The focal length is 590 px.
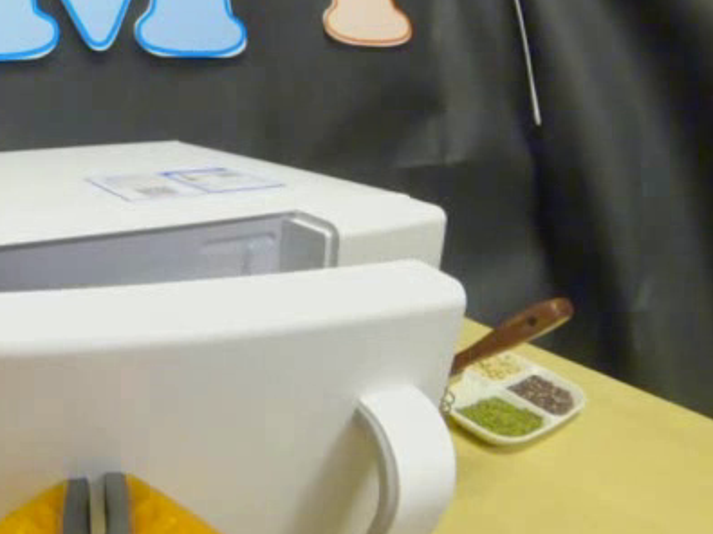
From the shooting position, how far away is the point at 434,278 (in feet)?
0.62

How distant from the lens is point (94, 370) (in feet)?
0.40

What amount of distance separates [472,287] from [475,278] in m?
0.02

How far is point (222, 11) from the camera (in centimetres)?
60.9

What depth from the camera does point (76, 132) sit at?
51.1 centimetres

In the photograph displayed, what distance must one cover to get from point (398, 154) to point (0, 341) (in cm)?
77.5

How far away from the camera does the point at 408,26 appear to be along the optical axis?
84.7 centimetres

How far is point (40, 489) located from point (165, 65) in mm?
562

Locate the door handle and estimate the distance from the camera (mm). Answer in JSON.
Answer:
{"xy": [410, 462], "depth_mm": 159}

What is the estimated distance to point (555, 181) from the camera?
108.3cm

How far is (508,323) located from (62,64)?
0.49 metres

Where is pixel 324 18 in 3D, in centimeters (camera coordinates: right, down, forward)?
(-1.8, -37.3, 72.5)

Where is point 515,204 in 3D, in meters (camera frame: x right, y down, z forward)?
(0.311, -0.120, 1.070)

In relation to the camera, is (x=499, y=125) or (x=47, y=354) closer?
(x=47, y=354)

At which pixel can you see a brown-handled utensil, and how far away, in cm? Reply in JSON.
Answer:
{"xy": [517, 329], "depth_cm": 41.5}

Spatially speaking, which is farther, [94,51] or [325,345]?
[94,51]

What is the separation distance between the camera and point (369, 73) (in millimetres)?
790

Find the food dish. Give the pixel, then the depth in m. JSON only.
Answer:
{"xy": [509, 401], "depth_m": 0.597}

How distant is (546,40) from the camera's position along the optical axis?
1.02m
